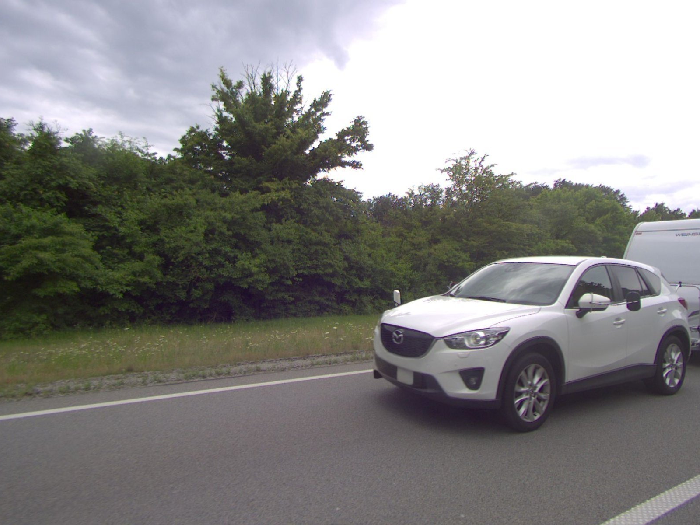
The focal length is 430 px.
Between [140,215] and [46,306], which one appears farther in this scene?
[140,215]

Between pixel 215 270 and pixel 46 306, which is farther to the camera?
pixel 215 270

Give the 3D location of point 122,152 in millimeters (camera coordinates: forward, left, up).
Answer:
(16285, 8688, 4056)

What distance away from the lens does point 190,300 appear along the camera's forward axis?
1594 cm

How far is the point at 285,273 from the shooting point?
15.9m

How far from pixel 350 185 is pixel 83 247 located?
1506cm

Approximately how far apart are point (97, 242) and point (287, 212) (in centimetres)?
704

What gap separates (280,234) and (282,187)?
2.77m

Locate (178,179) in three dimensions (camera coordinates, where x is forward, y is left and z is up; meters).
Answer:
(18.56, 7.46, 3.45)

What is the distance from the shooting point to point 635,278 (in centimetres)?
537

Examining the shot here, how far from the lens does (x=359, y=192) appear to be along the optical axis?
2167 centimetres

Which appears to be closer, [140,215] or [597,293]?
[597,293]

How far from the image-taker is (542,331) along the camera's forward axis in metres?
4.76

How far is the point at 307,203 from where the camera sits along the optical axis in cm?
1839

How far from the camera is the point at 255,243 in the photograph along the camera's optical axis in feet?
52.9

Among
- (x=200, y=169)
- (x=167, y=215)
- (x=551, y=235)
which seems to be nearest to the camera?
(x=167, y=215)

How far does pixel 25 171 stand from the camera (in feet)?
43.7

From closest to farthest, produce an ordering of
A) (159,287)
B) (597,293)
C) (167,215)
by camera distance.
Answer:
(597,293) → (159,287) → (167,215)

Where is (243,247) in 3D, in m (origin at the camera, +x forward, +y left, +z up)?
(15.95, 3.99, 0.55)

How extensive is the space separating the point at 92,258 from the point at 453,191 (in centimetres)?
2105

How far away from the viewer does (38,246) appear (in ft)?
37.8

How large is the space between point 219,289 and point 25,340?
600 centimetres

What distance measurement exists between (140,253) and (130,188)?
2459 millimetres
